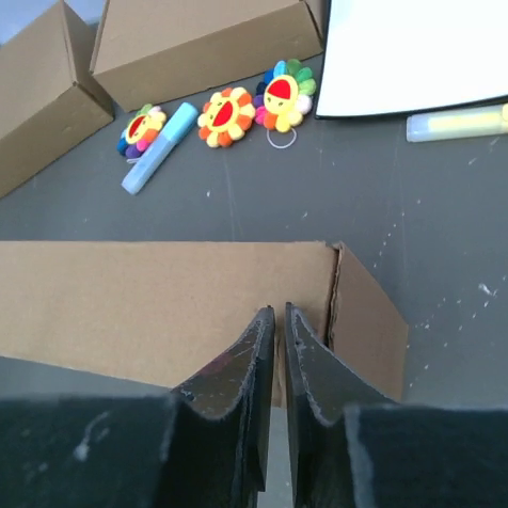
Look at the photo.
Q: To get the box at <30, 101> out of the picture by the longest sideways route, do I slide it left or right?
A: Right
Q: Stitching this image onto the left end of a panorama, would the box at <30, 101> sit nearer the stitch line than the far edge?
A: No
